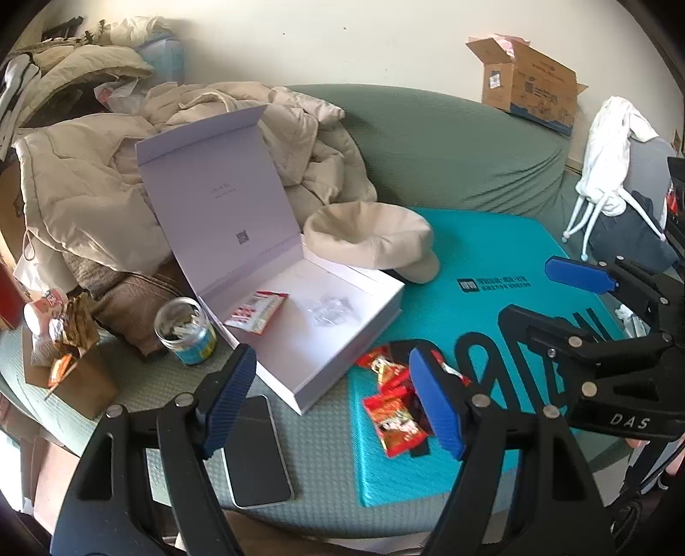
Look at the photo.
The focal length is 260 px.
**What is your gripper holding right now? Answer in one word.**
Nothing

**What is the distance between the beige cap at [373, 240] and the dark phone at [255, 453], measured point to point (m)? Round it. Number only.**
0.32

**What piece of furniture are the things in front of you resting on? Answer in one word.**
Sofa

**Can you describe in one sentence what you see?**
An open lavender box with a beige cap resting on its edge sits on a green sofa, surrounded by a teal mat, red snack packets, a dark phone, a jar and a pile of cream-coloured bedding or clothing, with black gripper parts in the foreground.

